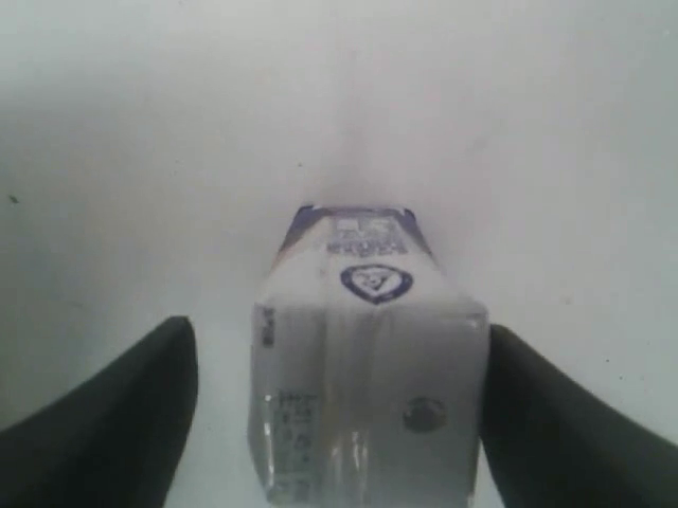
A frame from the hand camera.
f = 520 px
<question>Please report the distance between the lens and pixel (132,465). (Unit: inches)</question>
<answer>Approx. 3.4 inches.</answer>
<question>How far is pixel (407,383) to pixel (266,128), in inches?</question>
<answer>Approx. 4.9 inches.</answer>
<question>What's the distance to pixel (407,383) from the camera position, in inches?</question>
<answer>Approx. 3.6 inches.</answer>
